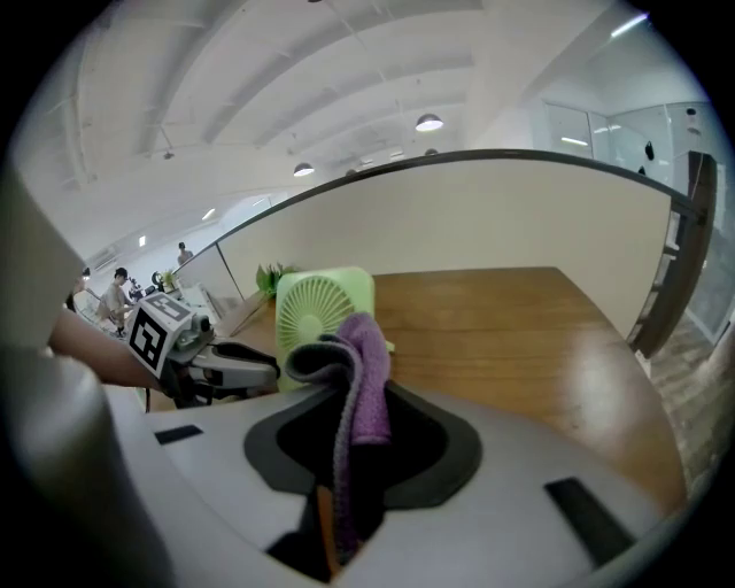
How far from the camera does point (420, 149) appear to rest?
4.172 m

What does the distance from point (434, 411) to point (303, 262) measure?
0.569 metres

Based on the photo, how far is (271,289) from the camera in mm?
497

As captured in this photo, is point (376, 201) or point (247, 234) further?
point (247, 234)

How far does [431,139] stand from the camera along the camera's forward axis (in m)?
3.900

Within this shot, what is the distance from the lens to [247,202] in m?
4.038

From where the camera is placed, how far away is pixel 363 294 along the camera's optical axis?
0.160 meters

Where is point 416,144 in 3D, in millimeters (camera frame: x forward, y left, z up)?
(4110, -1391, 4526)

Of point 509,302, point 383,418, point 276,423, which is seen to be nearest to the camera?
point 276,423

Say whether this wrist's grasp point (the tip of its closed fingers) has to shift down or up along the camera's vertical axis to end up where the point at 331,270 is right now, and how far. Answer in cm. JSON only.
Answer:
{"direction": "up", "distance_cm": 7.8}

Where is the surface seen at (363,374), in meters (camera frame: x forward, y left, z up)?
(0.099, 0.004, -0.048)

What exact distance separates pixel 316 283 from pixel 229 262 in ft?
2.759

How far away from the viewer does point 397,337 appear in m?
0.265

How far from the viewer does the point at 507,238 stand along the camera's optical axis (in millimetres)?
325

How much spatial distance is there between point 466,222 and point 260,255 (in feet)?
2.298

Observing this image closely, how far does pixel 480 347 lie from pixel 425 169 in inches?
14.18

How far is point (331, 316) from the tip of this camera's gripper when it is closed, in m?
0.074

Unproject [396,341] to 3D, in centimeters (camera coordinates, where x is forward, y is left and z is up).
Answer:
(25.7, -4.1, -7.0)

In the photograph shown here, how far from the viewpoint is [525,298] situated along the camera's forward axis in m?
0.254

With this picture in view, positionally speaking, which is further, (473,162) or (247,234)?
(247,234)

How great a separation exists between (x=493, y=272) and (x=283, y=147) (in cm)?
603.5

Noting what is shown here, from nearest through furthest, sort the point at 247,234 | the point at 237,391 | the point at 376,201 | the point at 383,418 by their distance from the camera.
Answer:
the point at 383,418
the point at 237,391
the point at 376,201
the point at 247,234

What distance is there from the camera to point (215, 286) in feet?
2.908

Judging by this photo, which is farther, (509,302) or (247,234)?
(247,234)

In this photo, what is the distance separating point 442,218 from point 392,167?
164mm

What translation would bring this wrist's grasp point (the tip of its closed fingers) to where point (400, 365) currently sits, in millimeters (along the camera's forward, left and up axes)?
(111, -47, -40)

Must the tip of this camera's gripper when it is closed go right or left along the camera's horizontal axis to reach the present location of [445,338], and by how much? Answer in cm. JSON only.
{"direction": "right", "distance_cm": 11.7}
